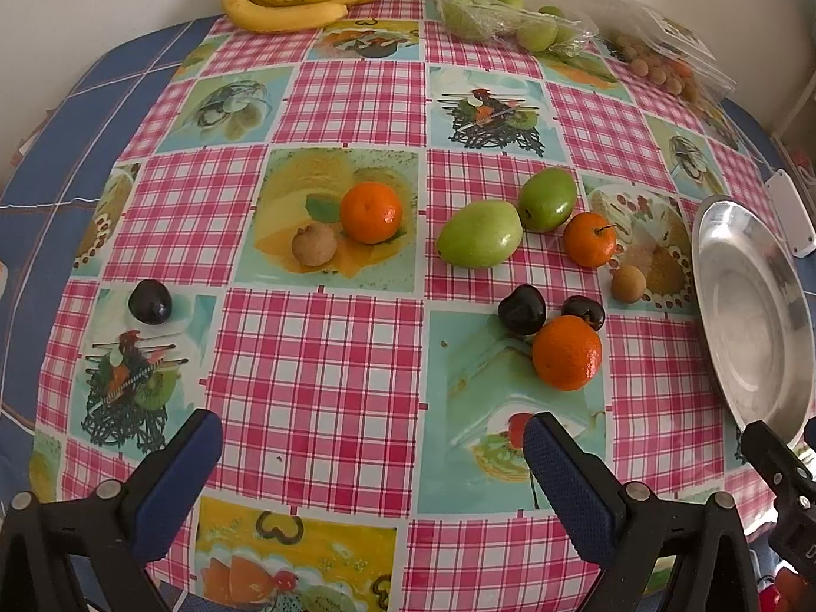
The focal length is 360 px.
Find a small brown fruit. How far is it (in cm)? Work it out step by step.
Pixel: (316, 240)
Opposite edges: (291, 244), (336, 244)
Apparent size = 336 - 291 = 45 px
Physical size ≈ 2.6 cm
Depth = focal length * physical size / apparent size = 360 * 2.6 / 45 = 20.8 cm
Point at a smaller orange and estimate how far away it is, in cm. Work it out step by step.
Pixel: (371, 209)
Opposite edges: (339, 213), (402, 213)
Apparent size = 402 - 339 = 63 px
Physical size ≈ 3.6 cm
Depth = focal length * physical size / apparent size = 360 * 3.6 / 63 = 20.6 cm
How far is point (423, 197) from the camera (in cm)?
23.7
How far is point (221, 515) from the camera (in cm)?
16.7
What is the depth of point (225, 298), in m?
0.216
